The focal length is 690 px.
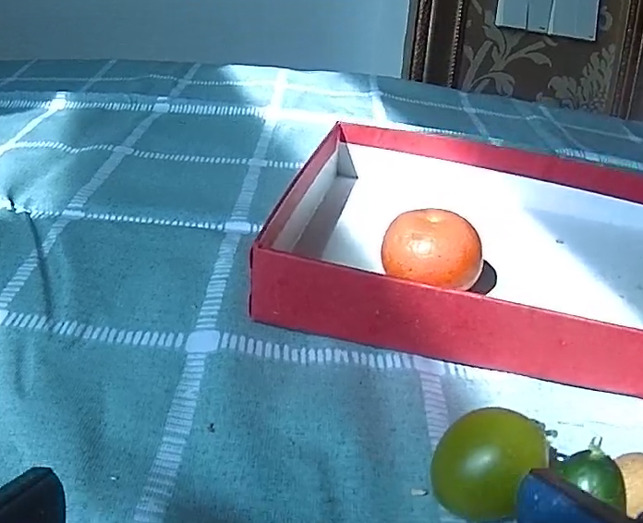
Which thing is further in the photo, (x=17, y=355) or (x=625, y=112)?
(x=625, y=112)

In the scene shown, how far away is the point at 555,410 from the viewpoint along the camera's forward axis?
0.803ft

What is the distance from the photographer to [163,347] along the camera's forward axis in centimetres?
25.7

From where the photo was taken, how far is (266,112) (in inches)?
21.44

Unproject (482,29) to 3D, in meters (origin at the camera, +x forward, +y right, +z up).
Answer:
(0.897, 0.223, 0.322)

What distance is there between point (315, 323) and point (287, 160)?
209mm

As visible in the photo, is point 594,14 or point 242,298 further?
point 594,14

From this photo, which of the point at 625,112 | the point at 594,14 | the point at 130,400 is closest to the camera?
the point at 130,400

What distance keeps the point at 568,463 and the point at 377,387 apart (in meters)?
0.090

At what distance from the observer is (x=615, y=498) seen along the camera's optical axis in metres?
0.165

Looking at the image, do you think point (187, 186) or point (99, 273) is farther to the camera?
point (187, 186)

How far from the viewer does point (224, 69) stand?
0.660m

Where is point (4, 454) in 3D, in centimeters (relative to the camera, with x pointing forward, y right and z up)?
(19.6, -10.0, -6.0)

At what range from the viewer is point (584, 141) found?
58.8 centimetres

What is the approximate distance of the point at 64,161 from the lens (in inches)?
16.43

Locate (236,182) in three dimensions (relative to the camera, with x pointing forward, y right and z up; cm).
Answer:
(41.2, -5.1, 4.8)

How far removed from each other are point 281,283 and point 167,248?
0.087m

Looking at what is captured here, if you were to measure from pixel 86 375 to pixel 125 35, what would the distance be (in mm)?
727

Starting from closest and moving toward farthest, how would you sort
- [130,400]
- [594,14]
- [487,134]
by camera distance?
[130,400] → [487,134] → [594,14]

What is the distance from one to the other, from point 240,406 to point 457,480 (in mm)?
81

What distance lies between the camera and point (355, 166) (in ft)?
1.390

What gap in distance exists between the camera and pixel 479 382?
0.259m

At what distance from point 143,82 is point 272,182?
0.263 metres
